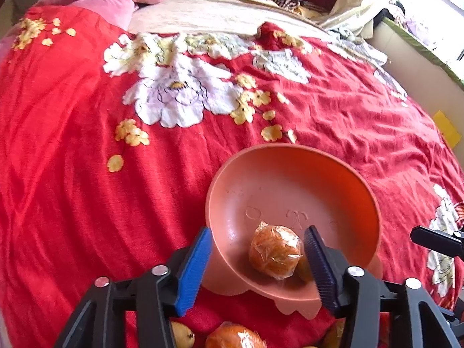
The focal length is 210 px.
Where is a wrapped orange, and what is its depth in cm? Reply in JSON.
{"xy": [274, 251], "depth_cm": 13.6}
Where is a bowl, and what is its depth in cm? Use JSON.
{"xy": [351, 182], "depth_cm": 19.1}
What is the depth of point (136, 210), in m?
0.140
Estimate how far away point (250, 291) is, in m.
0.136
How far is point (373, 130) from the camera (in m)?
0.276
